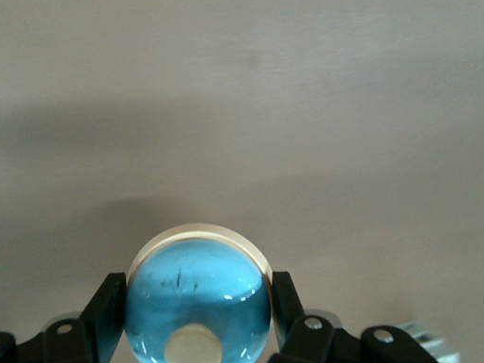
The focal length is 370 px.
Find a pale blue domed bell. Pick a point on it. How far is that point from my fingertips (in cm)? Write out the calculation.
Where the fingertips would meet: at (198, 287), depth ~ 16.4 cm
Pale blue domed bell: at (197, 299), depth ~ 12.6 cm
Ahead = object depth - fingertip depth = 12.6 - 16.4 = -3.8 cm
Right of the fingertips ~ 0.2 cm
Down from the fingertips ~ -0.9 cm
Distance = sqrt(ahead**2 + right**2 + down**2) = sqrt((-3.8)**2 + 0.2**2 + (-0.9)**2) = 3.9 cm
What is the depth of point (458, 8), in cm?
24.6
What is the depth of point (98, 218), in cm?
24.5
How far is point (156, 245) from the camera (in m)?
0.15
